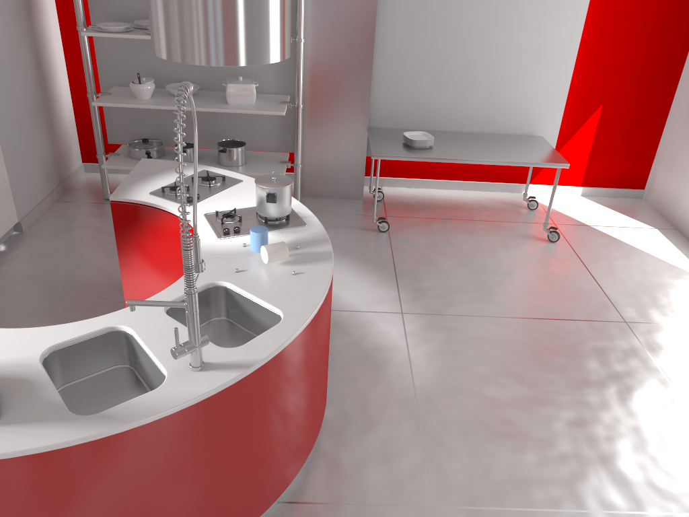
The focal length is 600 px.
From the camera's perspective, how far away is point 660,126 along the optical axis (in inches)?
220

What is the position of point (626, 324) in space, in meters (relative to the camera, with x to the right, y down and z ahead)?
(1.87, 0.44, 3.96)

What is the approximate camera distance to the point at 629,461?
291 cm

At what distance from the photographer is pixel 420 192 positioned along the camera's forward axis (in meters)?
5.75

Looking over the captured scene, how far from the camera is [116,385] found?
2179 mm

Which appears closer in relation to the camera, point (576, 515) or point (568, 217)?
point (576, 515)

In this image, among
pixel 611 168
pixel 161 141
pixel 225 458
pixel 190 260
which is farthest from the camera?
pixel 611 168

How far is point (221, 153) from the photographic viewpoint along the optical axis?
491 centimetres

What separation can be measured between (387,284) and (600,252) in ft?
6.25

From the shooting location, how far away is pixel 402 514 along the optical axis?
102 inches

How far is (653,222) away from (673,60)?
1.44 metres

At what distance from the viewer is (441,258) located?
15.2 ft

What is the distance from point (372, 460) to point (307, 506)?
396mm

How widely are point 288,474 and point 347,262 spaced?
7.14ft

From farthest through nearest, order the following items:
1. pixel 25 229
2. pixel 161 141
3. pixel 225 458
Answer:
pixel 161 141 → pixel 25 229 → pixel 225 458

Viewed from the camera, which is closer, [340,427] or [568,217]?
[340,427]

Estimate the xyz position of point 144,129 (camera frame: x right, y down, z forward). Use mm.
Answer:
(-1765, -1136, 5261)

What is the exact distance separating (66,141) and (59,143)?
0.49 ft

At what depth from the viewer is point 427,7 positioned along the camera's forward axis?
4792mm

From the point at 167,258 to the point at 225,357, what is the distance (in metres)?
1.36

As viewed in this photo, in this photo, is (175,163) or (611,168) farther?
(611,168)

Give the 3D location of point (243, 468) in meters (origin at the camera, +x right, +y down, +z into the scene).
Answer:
(-0.37, 0.77, 2.20)

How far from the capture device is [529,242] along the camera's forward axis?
4953mm
